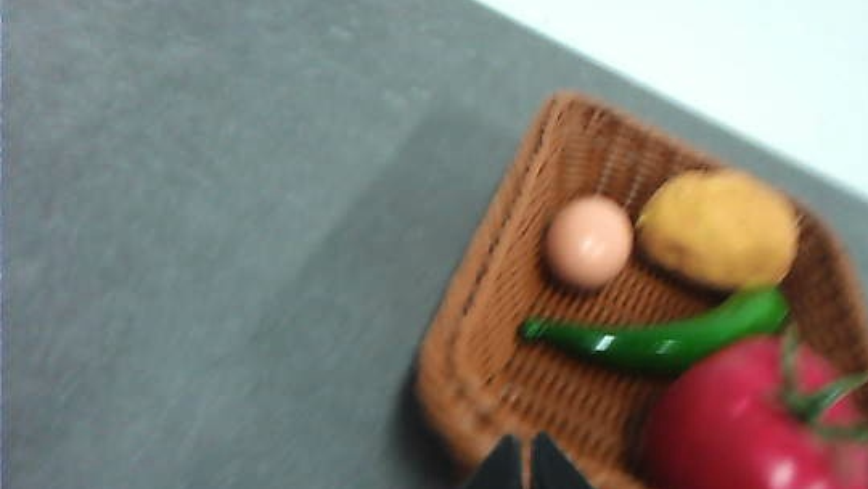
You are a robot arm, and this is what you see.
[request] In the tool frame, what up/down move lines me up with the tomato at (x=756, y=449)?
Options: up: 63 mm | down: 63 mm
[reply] down: 63 mm
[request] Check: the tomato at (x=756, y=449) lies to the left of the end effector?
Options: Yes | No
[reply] No
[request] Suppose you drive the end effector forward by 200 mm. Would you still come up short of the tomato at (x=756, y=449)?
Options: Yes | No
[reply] No
